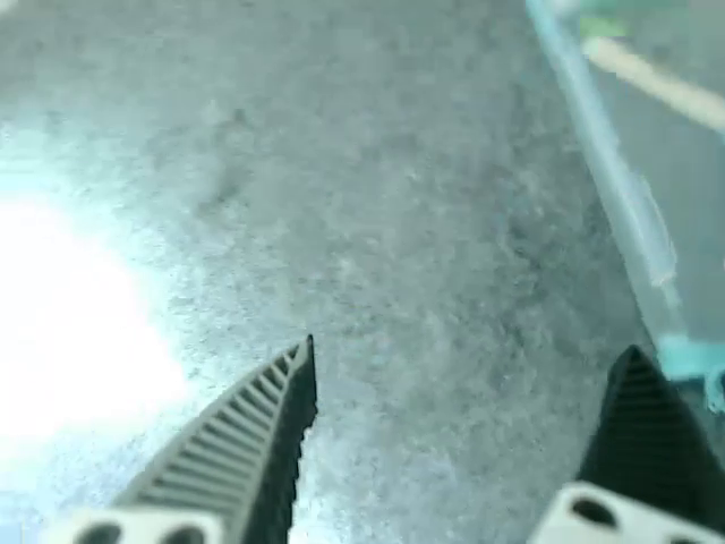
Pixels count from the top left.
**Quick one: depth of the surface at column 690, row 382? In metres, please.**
0.22 metres

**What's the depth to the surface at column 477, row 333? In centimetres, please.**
25 centimetres

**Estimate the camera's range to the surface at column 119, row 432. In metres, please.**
0.30 metres

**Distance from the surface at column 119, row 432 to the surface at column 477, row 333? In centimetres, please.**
21 centimetres

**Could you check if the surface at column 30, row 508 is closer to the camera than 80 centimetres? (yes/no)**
Yes

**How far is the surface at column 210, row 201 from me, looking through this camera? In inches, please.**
12 inches

